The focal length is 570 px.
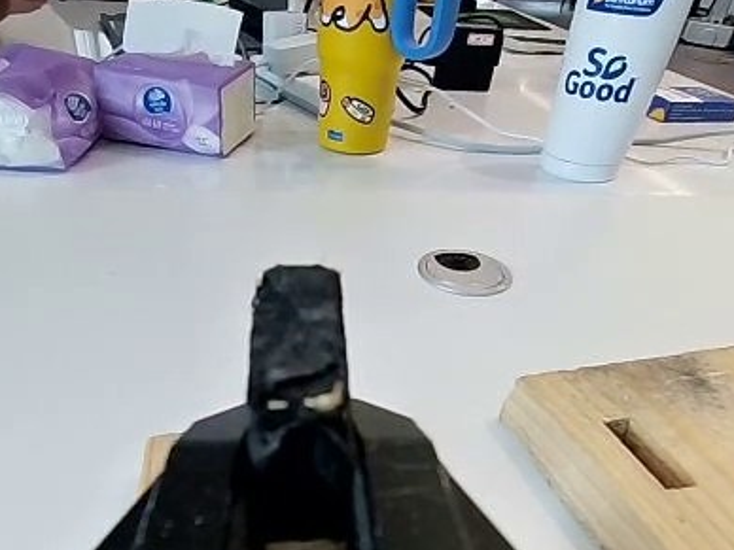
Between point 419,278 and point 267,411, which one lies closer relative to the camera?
point 267,411

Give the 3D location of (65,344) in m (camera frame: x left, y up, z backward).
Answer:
(0.149, -0.033, -0.267)

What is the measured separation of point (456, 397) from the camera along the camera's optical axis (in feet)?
0.876

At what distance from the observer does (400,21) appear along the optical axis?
0.526 m

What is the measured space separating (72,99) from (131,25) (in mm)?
98

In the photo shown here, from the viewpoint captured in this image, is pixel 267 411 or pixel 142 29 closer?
pixel 267 411

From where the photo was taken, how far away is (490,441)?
0.244m

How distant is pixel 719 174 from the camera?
603 millimetres

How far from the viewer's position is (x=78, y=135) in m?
0.493

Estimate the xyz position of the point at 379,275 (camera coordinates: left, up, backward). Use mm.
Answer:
(-7, -1, -369)

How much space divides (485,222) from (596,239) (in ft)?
0.257

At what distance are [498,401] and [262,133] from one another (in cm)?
43.4

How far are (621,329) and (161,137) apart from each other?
41.3 cm

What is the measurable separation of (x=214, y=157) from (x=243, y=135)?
0.181ft

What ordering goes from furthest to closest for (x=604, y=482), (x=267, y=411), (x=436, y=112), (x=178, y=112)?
(x=436, y=112), (x=178, y=112), (x=604, y=482), (x=267, y=411)

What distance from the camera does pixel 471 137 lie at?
2.135 feet

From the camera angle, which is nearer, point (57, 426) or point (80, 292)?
point (57, 426)

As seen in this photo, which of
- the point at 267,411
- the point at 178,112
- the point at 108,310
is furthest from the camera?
the point at 178,112

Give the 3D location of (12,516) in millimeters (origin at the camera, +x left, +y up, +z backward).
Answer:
(124, -84, -178)

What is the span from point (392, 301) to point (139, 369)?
15.1 cm

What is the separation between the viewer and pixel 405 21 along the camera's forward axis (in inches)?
20.71

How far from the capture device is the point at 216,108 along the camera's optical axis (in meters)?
0.519

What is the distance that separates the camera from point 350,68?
547 mm
